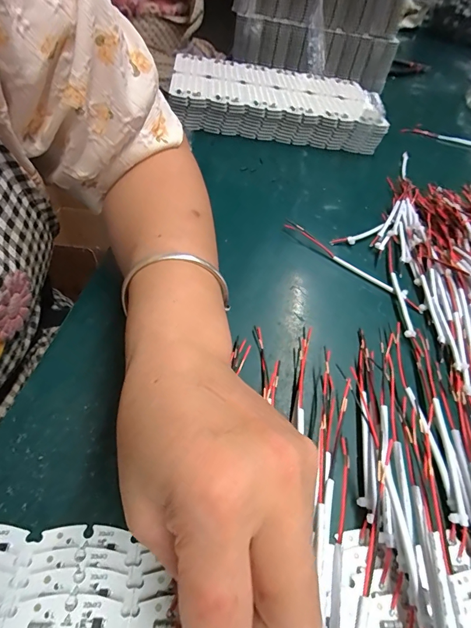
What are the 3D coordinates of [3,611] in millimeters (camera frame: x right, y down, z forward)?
(-97, 124, 150)

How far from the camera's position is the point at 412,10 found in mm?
1039

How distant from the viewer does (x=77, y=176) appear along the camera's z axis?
246 mm

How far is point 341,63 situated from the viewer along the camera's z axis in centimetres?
66.5

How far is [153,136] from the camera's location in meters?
0.26

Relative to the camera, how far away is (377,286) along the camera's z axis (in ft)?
1.09

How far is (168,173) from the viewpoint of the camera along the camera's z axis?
0.26 metres

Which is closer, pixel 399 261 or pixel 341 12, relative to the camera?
pixel 399 261

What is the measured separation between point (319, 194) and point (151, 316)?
323 millimetres

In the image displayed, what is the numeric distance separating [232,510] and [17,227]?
0.661ft

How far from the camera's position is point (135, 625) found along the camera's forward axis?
0.496 ft

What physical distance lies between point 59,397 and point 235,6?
0.74 metres

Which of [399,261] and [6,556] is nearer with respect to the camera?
[6,556]

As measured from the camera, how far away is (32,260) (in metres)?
0.23

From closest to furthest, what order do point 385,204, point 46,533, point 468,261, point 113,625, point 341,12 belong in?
point 113,625 < point 46,533 < point 468,261 < point 385,204 < point 341,12

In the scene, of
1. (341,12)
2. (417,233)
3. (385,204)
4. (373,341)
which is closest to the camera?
(373,341)

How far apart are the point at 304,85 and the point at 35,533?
633 mm

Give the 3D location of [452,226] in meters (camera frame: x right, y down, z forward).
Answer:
(0.225, -0.091, 0.375)

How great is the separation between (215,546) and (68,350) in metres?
0.19

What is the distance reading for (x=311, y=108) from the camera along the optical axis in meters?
0.49

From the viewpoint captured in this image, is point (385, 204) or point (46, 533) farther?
point (385, 204)

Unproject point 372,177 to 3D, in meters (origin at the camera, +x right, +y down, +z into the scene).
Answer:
(0.185, -0.183, 0.485)

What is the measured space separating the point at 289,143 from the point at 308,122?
0.113 ft
